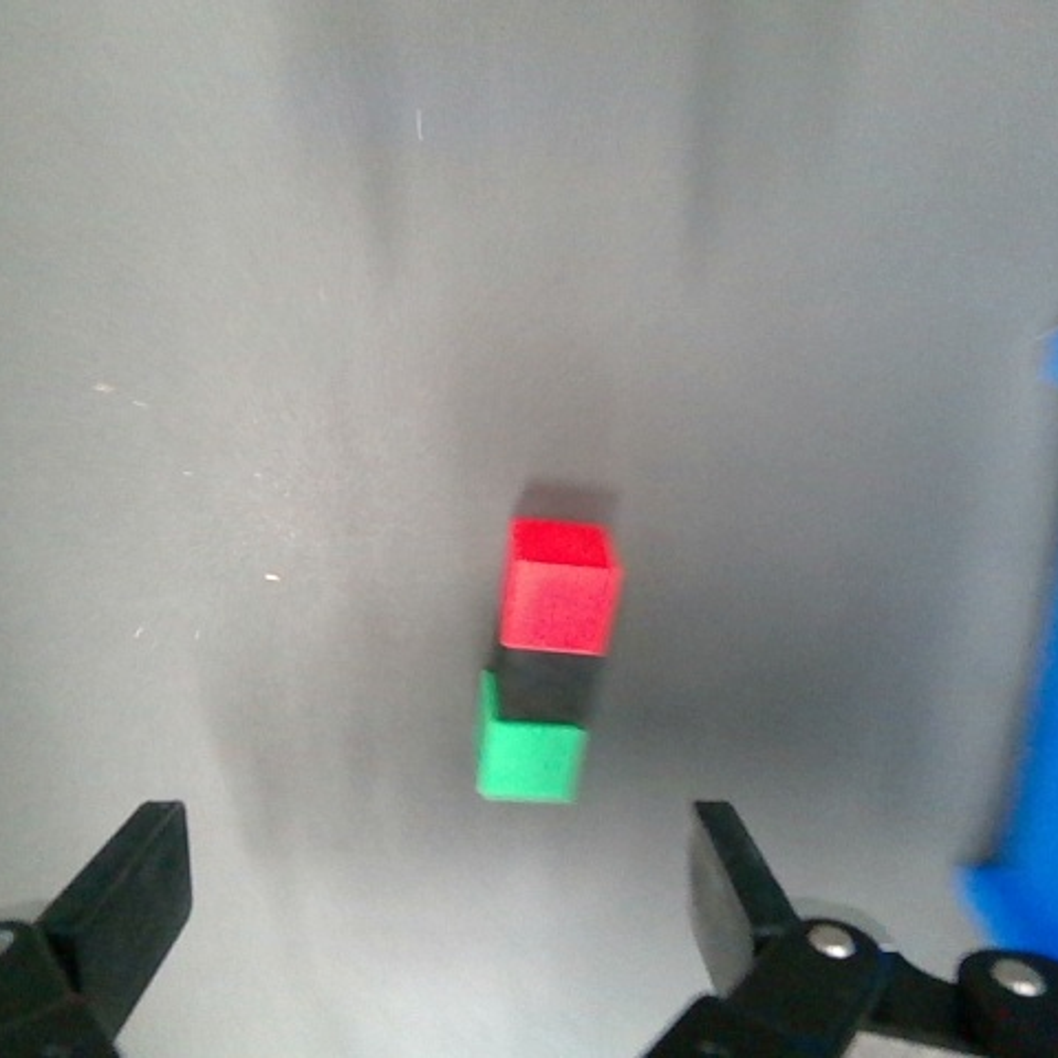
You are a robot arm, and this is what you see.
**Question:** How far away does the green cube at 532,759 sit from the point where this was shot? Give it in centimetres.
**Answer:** 31.2 centimetres

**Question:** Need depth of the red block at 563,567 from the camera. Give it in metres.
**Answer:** 0.279 metres

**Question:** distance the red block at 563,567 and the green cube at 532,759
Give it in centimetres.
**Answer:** 8.0 centimetres

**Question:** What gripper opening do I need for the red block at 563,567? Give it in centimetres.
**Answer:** 3.7 centimetres

